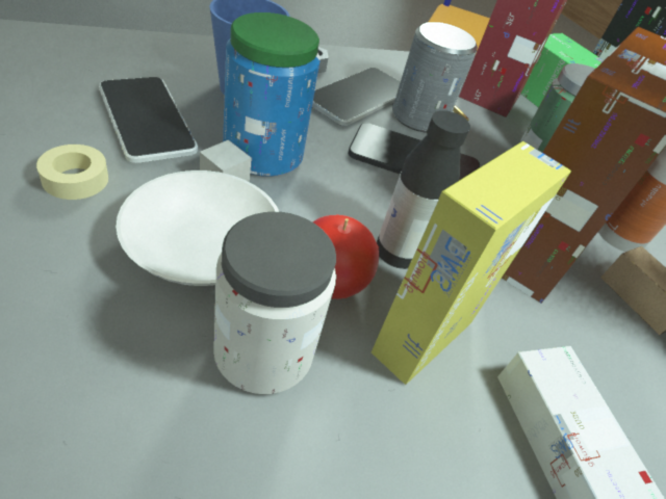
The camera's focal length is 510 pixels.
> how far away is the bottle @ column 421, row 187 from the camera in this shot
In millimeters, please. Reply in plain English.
The bottle @ column 421, row 187 is at a depth of 403 millimetres.
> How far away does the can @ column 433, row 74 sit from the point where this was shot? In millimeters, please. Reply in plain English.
The can @ column 433, row 74 has a depth from the camera of 582 millimetres.
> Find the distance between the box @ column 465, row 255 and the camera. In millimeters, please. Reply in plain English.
The scene depth at the box @ column 465, row 255 is 289 millimetres.
